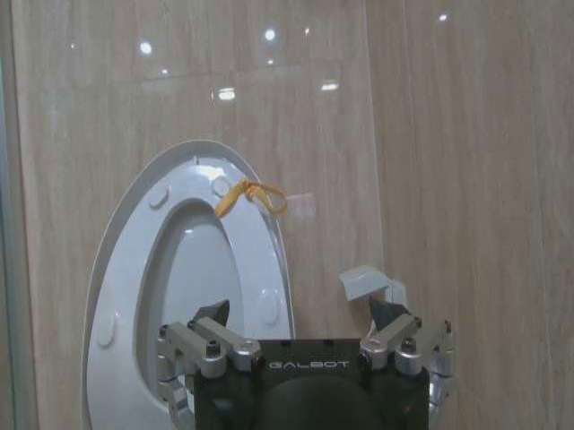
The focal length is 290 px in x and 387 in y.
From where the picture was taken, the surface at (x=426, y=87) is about 57.1 centimeters away.
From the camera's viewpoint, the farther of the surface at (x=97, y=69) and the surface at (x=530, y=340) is the surface at (x=97, y=69).
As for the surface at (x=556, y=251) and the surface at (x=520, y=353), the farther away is the surface at (x=520, y=353).
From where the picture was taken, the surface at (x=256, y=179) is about 57.8 centimeters away.
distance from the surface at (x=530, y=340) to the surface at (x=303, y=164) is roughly 63.3 centimeters
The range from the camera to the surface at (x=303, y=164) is 88.3 centimeters.
